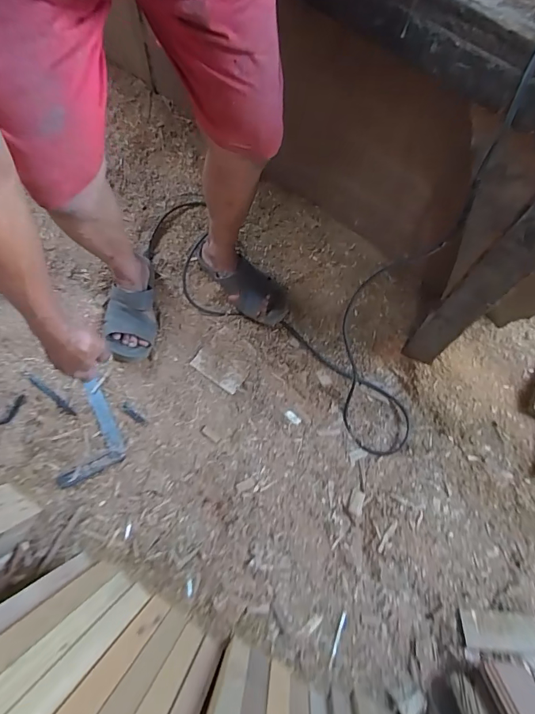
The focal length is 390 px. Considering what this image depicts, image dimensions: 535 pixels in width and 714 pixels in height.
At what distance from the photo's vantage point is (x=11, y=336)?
857mm

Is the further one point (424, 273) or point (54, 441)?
point (424, 273)

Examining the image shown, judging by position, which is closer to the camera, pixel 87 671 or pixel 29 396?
pixel 87 671

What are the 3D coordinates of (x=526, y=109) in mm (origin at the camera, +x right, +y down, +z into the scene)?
(323, -309, 484)

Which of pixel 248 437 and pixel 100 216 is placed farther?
pixel 248 437

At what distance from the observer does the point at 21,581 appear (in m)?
0.707

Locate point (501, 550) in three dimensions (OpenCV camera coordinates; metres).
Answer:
(0.455, 0.373, 0.806)

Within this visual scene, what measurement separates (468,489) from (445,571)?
0.168m

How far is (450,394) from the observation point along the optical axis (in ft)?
2.957

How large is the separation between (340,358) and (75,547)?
0.668 meters

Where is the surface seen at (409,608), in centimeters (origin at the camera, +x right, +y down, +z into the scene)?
(26.2, 46.2, 76.4)

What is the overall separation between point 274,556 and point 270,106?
77.2cm

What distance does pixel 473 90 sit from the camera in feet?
1.611

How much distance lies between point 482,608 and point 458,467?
0.819ft

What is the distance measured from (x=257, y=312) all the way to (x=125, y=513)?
0.511m

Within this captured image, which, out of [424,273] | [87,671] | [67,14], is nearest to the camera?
[67,14]

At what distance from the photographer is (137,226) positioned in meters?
1.027

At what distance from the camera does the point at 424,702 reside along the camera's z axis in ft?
2.291

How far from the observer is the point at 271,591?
2.465 ft

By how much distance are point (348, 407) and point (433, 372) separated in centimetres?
20.9

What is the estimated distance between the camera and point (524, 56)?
17.27 inches

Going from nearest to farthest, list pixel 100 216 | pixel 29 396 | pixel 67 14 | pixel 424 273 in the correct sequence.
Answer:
1. pixel 67 14
2. pixel 100 216
3. pixel 29 396
4. pixel 424 273

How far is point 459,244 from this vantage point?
687 mm
